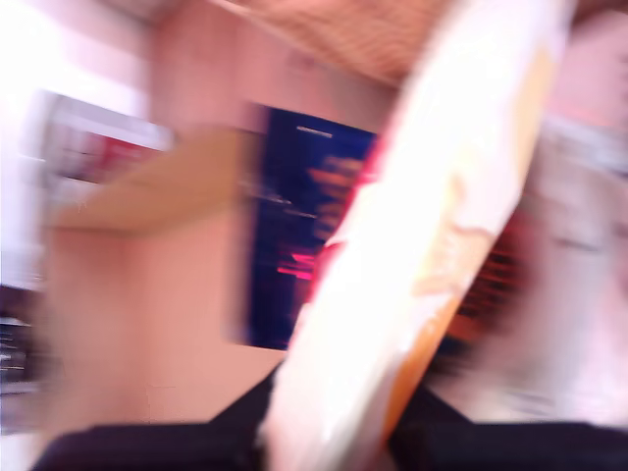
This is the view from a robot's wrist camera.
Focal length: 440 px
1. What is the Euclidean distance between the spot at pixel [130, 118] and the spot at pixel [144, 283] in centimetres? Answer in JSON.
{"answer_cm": 24.5}
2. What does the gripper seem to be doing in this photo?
It seems to be moving a shiny packaged item near a cardboard box.
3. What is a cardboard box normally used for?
It is normally used for storing or carrying things.
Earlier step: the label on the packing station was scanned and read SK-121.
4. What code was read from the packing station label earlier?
SK-121
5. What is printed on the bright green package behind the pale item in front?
The package behind the pale item is dark blue, not bright green.
